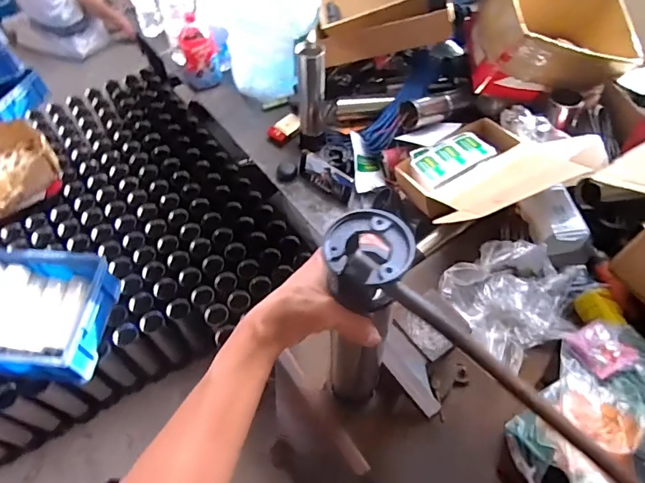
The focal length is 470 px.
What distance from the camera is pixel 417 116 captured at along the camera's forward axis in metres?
1.157

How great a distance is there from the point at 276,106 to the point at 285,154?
22.5 centimetres

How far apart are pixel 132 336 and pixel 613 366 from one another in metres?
1.185

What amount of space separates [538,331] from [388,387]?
28.6 centimetres

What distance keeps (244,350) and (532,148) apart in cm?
83.9

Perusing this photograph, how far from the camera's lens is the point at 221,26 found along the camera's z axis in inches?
52.99

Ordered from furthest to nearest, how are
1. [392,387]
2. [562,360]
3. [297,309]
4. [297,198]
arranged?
[297,198] → [562,360] → [392,387] → [297,309]

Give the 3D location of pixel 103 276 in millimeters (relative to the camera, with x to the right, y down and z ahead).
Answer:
(-602, 93, 1334)

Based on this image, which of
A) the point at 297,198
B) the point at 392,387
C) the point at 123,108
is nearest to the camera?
the point at 392,387

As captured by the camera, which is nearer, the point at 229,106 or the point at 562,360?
the point at 562,360

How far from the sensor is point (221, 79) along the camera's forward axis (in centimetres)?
151.8

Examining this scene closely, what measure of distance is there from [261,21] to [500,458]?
1.230 m

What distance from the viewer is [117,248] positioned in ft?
5.082

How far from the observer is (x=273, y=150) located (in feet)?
4.243

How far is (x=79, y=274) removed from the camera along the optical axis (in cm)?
135.8

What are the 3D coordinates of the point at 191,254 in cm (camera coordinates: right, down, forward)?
(-41.2, 3.7, 152.0)

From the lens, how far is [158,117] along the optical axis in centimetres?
185.8

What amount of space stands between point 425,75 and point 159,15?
965 millimetres

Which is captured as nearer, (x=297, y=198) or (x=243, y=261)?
(x=297, y=198)

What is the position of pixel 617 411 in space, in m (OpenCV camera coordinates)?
(0.442, 0.253, 0.707)

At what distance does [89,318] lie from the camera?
1.273 metres

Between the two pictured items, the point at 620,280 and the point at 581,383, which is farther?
the point at 620,280

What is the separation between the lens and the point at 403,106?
1198 millimetres
